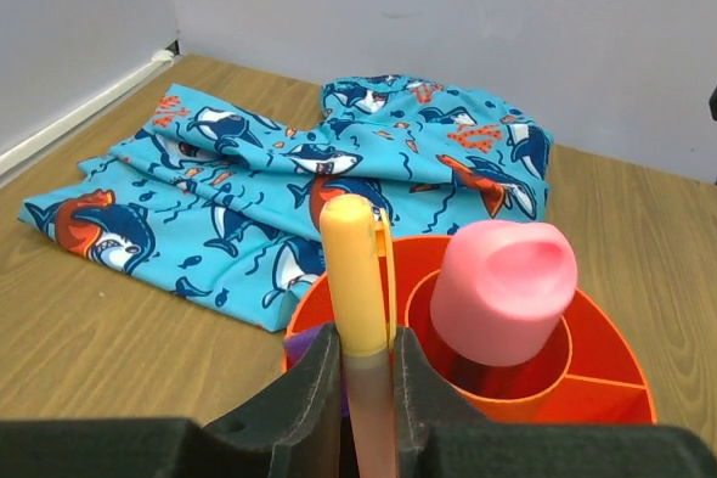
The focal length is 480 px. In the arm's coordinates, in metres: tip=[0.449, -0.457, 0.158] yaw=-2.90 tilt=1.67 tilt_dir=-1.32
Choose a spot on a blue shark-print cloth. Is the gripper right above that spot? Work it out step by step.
Blue shark-print cloth: at (201, 207)
Going straight down, the gripper lands at: (371, 337)
Gap right in the picture ~ -0.123 m
Gap up in the picture ~ 0.190 m
Picture right, in the arm's axes = (cos(yaw), sin(yaw)) = (cos(-2.90), sin(-2.90)) = (-0.971, -0.239)
Picture up, in the arm's axes = (-sin(yaw), cos(yaw)) = (0.239, -0.971)
Move = gap right * picture right + gap up * picture up = -0.123 * (-0.971, -0.239) + 0.190 * (0.239, -0.971) = (0.165, -0.155) m
New position = tip + move = (0.449, -0.457) + (0.165, -0.155) = (0.614, -0.612) m
Length of the move = sqrt(0.165**2 + (-0.155)**2) = 0.226 m
Lined up (within 0.02 m)? 0.226 >= 0.02, so no
